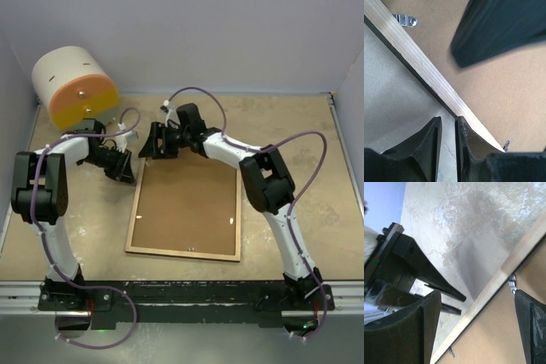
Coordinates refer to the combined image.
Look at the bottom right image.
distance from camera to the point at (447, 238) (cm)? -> about 29.7 cm
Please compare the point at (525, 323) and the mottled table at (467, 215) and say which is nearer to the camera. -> the point at (525, 323)
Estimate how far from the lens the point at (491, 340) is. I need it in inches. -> about 8.2 in
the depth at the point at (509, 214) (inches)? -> about 7.0 in
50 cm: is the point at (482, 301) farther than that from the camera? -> no
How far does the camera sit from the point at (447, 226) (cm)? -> about 29.2 cm
